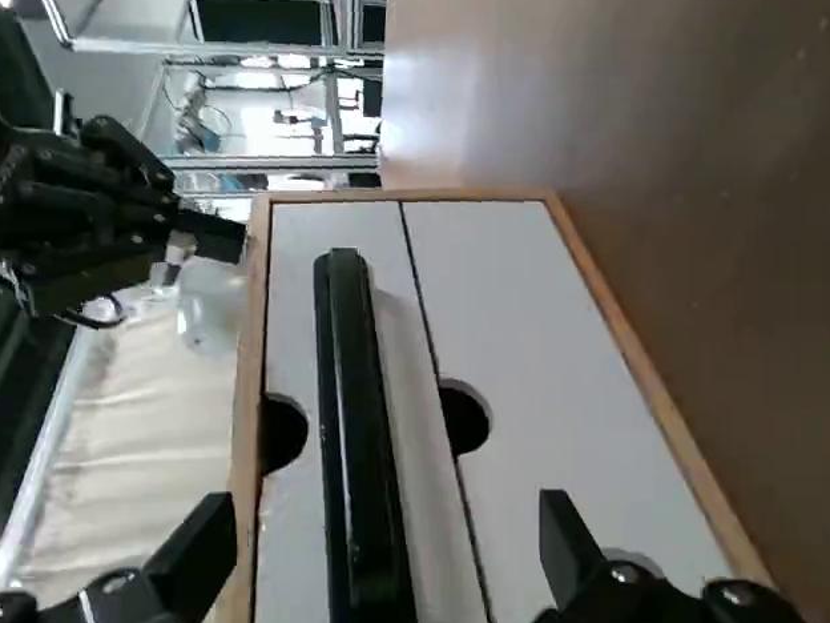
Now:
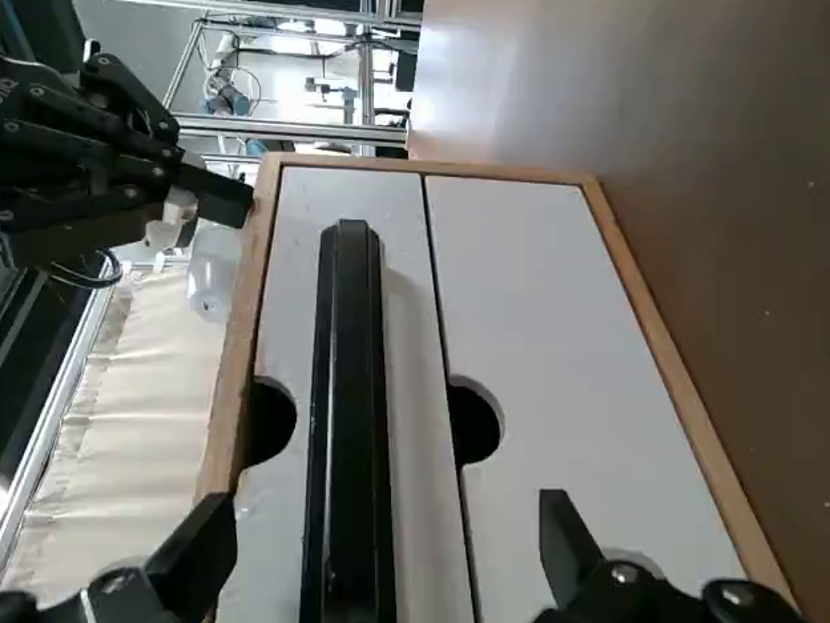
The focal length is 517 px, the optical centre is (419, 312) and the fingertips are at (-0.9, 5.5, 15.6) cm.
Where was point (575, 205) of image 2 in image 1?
[540, 220]
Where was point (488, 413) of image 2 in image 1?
[477, 410]
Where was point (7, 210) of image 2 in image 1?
[29, 264]
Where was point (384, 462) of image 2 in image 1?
[390, 460]
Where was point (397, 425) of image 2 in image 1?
[398, 427]
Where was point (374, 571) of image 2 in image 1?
[391, 548]
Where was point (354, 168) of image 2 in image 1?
[338, 201]
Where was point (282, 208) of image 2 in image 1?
[276, 242]
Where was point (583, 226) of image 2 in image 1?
[548, 239]
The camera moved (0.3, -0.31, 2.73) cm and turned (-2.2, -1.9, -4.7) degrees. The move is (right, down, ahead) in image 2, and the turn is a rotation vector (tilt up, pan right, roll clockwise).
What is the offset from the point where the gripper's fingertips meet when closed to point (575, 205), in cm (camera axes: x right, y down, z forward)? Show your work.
Same point in image 1: (540, 220)
Lens distortion: small
Without the rotation = (540, 220) rotated by (2.2, 1.9, 4.7) degrees = (567, 210)
Shift in x = 567 - 575 = -8 px, too small to triangulate
Estimated depth ≈ 31.5 cm
Right of the camera = (x - centre x) · depth / focal length = (575 - 419) · 31.5 / 517 = 9.5 cm
Down from the camera = (y - centre y) · depth / focal length = (205 - 312) · 31.5 / 517 = -6.5 cm
From the fingertips = (right, down, depth) - fingertips = (9.5, -6.5, 31.5) - (-0.9, 5.5, 15.6) = (10.4, -12.0, 15.9) cm
Is that point where the fingertips would close? no
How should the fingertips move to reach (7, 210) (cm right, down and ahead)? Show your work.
Same point in image 1: (29, 264)
Lens distortion: small
Without the rotation = (29, 264) rotated by (2.2, 1.9, 4.7) degrees = (59, 215)
Shift in x = 59 - 7 = 52 px
Pixels from centre = 59 - 419 = -360 px
Depth = (focal length · move right - pixels from centre · move ahead) / shift = (517 · 0.3 - (-360) · 2.73) / 52 = (155.1 - (-982.8)) / 52 = 1137.9 / 52 = 21.9 cm
Right of the camera ≈ -17.7 cm
Down from the camera ≈ -4.3 cm
From the fingertips = (right, down, depth) - fingertips = (-17.7, -4.3, 21.9) - (-0.9, 5.5, 15.6) = (-16.8, -9.8, 6.3) cm
Is that point where the fingertips would close? no
